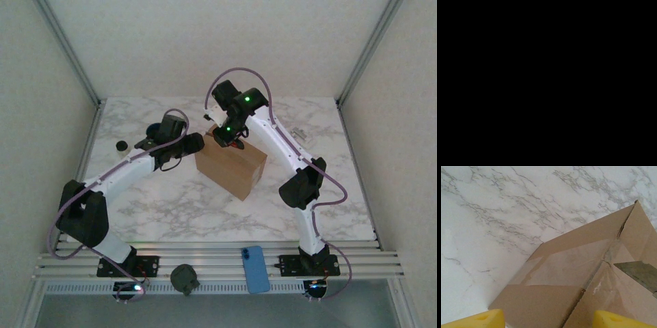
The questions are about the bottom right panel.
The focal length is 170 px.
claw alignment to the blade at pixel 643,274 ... Right: 5.3 cm, up: 2.4 cm.
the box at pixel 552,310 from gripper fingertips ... 0.8 cm.
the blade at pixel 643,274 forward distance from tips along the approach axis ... 1.1 cm.
